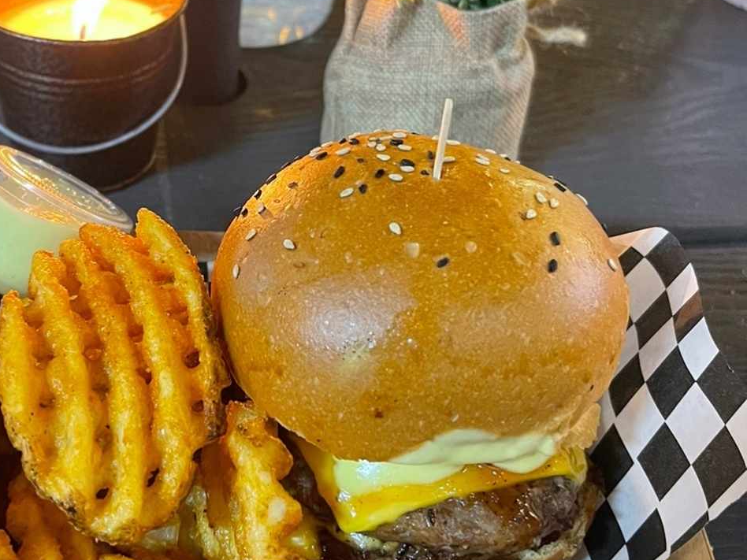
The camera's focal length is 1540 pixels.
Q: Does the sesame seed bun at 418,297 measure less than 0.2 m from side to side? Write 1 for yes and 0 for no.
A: 1
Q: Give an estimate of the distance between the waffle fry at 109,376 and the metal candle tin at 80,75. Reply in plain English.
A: Best guess: 0.183 m.
